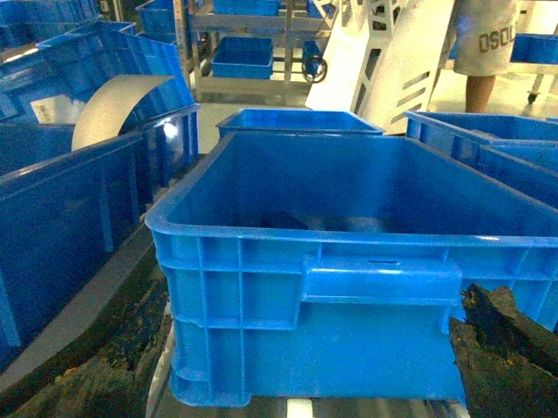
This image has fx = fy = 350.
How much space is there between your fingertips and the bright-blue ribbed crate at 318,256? 0.132 meters.
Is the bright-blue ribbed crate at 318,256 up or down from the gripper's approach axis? Down.
